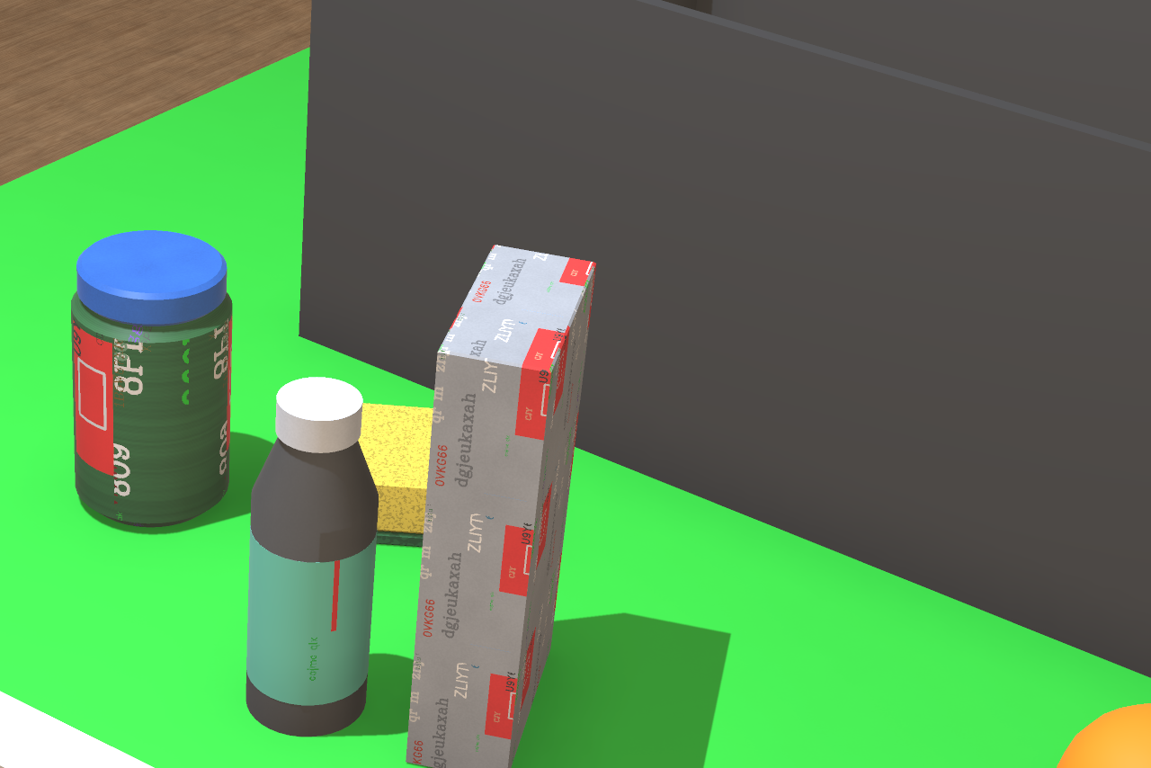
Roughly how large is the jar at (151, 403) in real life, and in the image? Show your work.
Physical size ≈ 12.4 cm
Edge pixels: (151, 230), (151, 526)
Size in pixels = 526 - 230 = 296 px
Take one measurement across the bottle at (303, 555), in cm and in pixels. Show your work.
Physical size ≈ 4.5 cm
Edge pixels: (249, 554), (374, 558)
Size in pixels = √((374 - 249)² + (558 - 554)²) = 125 px
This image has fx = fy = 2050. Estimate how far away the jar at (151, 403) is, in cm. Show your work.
Depth = focal length × physical size / size in pixels = 2050 × 12.4 / 296 = 85.9 cm
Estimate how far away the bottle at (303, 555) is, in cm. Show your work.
Depth = focal length × physical size / size in pixels = 2050 × 4.5 / 125 = 73.8 cm
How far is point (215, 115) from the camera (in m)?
1.251
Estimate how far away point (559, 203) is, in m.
0.910
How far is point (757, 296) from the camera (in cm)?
87.6
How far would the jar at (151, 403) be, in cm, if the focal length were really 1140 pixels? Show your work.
Depth = focal length × physical size / size in pixels = 1140 × 12.4 / 296 = 47.8 cm
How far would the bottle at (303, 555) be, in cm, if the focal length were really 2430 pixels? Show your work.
Depth = focal length × physical size / size in pixels = 2430 × 4.5 / 125 = 87.5 cm
